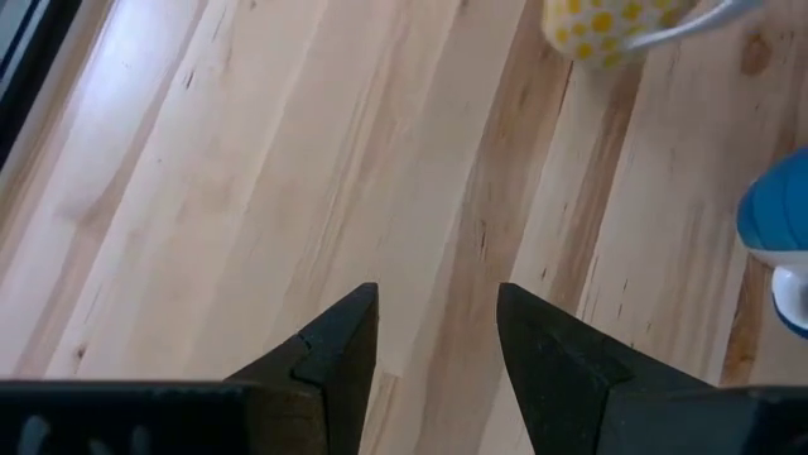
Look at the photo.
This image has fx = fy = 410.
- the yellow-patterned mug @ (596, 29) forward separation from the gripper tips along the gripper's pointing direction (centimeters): 15.6
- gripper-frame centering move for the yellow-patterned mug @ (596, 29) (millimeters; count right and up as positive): [96, 84]
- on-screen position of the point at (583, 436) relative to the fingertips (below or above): below
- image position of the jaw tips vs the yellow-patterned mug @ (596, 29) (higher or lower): lower
